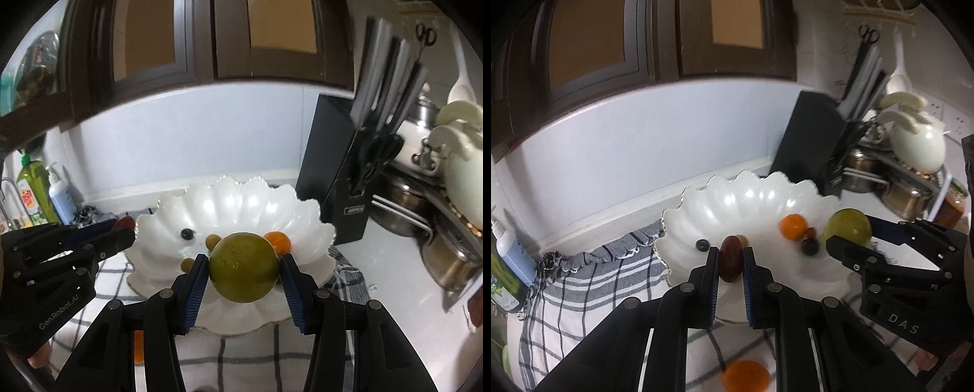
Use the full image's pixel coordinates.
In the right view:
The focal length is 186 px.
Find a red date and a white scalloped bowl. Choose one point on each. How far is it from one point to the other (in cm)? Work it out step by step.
Red date: pixel (730, 259), depth: about 11.5 cm
White scalloped bowl: pixel (748, 196), depth: about 35.0 cm
Difference across the image: about 6.1 cm
Depth difference = 35.0 - 11.5 = 23.5 cm
Total distance = sqrt(difference across the image^2 + depth difference^2) = sqrt(6.1^2 + 23.5^2) = 24.3 cm
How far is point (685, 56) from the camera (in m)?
0.282
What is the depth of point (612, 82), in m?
0.283
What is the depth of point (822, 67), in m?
0.382
